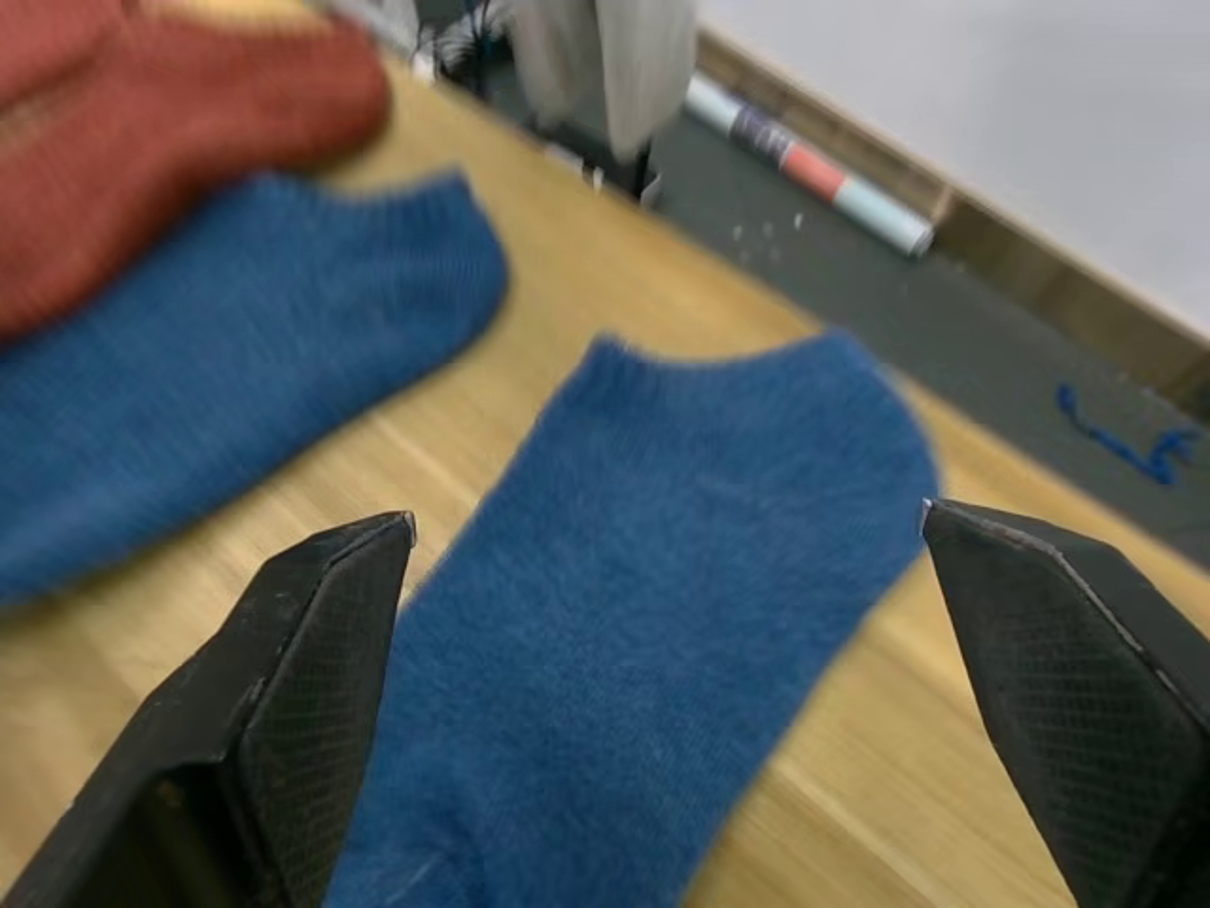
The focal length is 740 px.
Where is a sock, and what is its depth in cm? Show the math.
Location: (694, 528)
Edges: (461, 536), (770, 748)
Span in the image = sqrt((770 - 461)^2 + (748 - 536)^2) = 375 px
Physical span ≈ 8.6 cm
Distance = focal length * physical span / span in the image = 740 * 8.6 / 375 = 17.0 cm
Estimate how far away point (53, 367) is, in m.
0.19
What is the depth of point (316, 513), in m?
0.19
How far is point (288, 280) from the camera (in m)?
0.21
